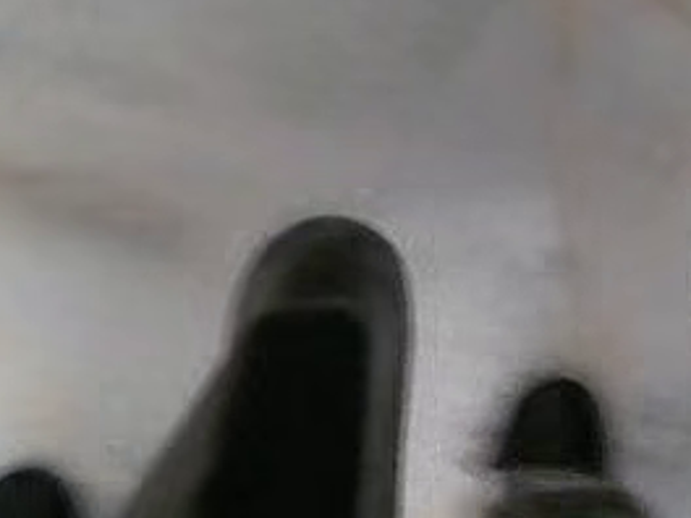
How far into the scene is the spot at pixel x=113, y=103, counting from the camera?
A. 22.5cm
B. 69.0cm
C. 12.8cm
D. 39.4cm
B
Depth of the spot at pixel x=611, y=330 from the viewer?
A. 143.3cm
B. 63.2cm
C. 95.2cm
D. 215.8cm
B
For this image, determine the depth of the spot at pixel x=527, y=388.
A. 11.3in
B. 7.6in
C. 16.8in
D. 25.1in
D
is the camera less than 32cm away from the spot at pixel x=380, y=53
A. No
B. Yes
A
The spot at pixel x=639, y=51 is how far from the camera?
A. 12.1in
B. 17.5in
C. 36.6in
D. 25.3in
D
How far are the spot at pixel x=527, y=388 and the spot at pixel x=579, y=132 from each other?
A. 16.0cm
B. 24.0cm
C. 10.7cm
A
